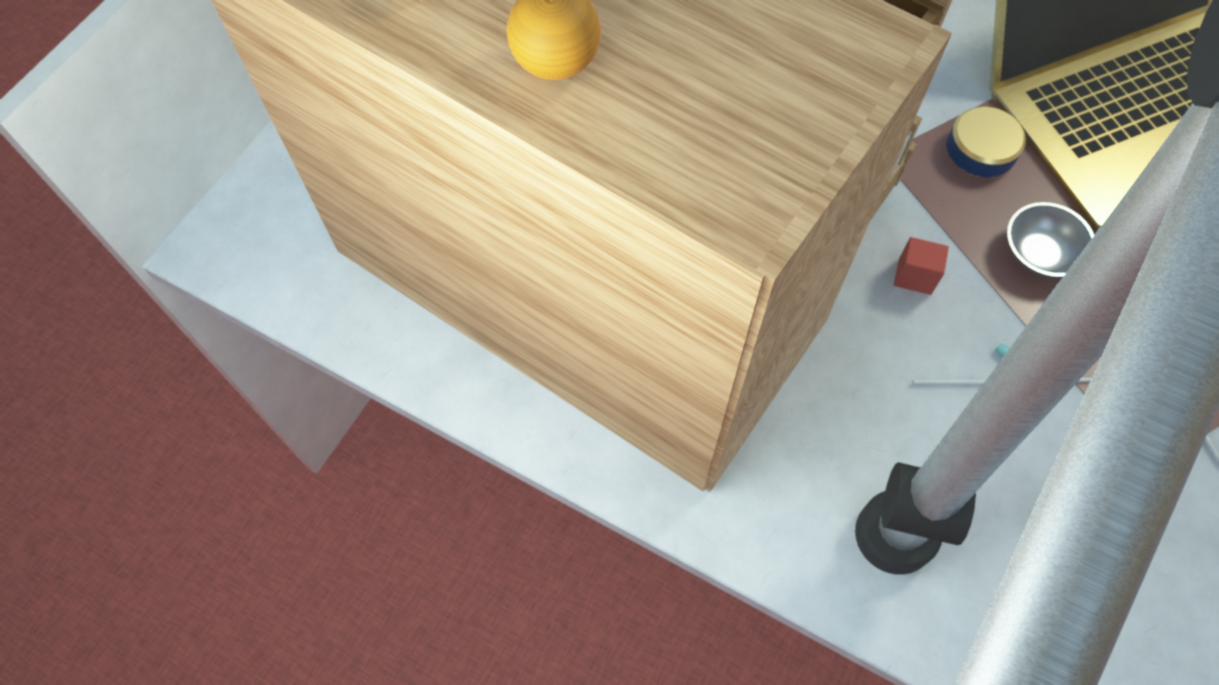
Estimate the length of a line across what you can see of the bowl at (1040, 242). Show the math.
Actual size ≈ 8.4 cm
Edge pixels: (1023, 266), (1066, 208)
Apparent size = √((1066 - 1023)² + (266 - 208)²) = 72 px
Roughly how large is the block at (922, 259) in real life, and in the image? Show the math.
Actual size ≈ 5.6 cm
Edge pixels: (915, 290), (927, 241)
Apparent size = √((927 - 915)² + (290 - 241)²) = 50 px
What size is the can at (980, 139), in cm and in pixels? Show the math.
Actual size ≈ 8.3 cm
Edge pixels: (953, 126), (1018, 158)
Apparent size = √((1018 - 953)² + (158 - 126)²) = 72 px
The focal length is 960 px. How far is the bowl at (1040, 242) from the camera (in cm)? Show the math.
Depth = focal length × actual size / apparent size = 960 × 8.4 / 72 = 112.0 cm
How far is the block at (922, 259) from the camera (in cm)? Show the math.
Depth = focal length × actual size / apparent size = 960 × 5.6 / 50 = 107.5 cm
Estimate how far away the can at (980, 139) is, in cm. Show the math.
Depth = focal length × actual size / apparent size = 960 × 8.3 / 72 = 110.7 cm
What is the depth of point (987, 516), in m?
0.97
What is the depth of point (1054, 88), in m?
1.19
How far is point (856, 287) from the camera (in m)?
1.09
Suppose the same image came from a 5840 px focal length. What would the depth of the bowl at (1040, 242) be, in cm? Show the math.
Depth = focal length × actual size / apparent size = 5840 × 8.4 / 72 = 681.3 cm
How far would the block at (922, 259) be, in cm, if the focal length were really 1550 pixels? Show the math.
Depth = focal length × actual size / apparent size = 1550 × 5.6 / 50 = 173.6 cm
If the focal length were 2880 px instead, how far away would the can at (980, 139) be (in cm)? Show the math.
Depth = focal length × actual size / apparent size = 2880 × 8.3 / 72 = 332.0 cm
